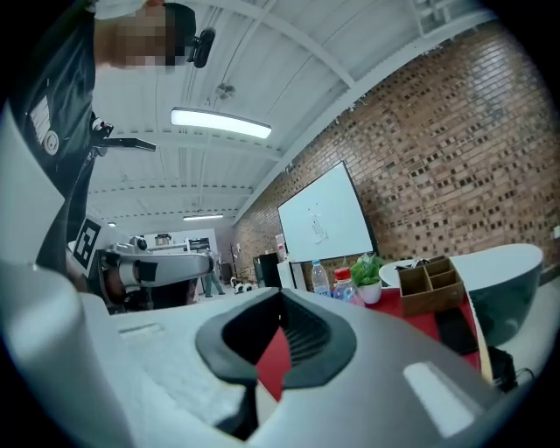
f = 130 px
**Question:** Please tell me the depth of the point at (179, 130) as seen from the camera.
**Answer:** 1.44 m.

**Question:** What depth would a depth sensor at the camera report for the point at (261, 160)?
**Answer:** 2.74 m.

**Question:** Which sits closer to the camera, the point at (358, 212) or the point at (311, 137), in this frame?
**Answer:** The point at (358, 212).

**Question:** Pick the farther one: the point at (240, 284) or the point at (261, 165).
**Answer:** The point at (240, 284).

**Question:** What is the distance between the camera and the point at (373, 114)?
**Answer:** 1.05 m.

